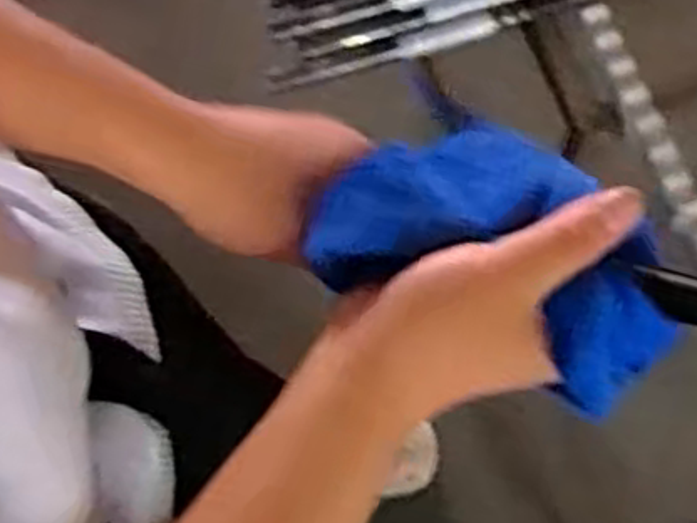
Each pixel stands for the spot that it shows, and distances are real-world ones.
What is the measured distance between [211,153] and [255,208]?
0.092 feet

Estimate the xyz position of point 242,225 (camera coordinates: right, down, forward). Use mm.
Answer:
(-42, -15, 423)

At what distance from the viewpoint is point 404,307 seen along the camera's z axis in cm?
37.5

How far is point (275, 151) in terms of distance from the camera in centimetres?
42.5

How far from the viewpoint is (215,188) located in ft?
1.376

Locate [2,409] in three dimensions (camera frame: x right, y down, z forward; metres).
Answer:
(-0.109, 0.046, 0.350)

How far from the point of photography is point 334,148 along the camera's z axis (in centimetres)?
42.8

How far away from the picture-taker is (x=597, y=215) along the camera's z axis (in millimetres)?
361

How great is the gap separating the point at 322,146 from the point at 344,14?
0.470 m

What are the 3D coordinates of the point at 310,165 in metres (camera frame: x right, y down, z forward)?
(-0.015, -0.039, 0.421)

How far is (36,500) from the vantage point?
365mm

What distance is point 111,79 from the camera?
1.374 feet

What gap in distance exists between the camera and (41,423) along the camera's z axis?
1.226 feet

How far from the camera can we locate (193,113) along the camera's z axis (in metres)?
0.428
